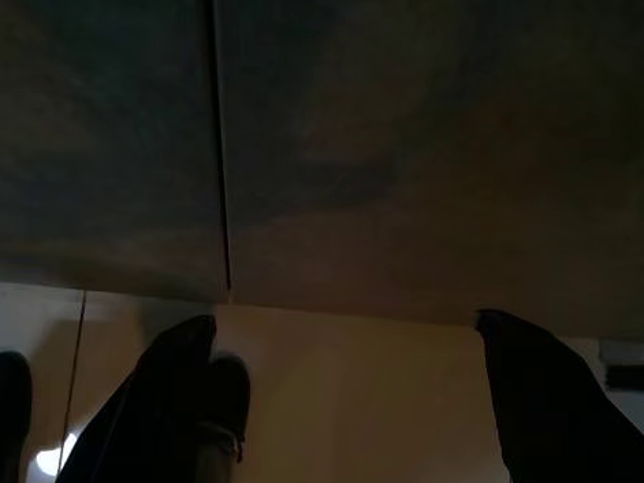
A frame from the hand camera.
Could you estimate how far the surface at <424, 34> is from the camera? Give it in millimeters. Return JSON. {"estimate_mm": 106}
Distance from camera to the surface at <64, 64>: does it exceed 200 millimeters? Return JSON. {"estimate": false}
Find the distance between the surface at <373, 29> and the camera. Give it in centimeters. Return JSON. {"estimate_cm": 10.5}
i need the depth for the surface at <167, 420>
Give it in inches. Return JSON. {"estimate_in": 3.0}
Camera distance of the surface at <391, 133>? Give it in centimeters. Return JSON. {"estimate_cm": 14.9}
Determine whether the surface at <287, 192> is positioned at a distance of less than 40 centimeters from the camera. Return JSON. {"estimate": true}
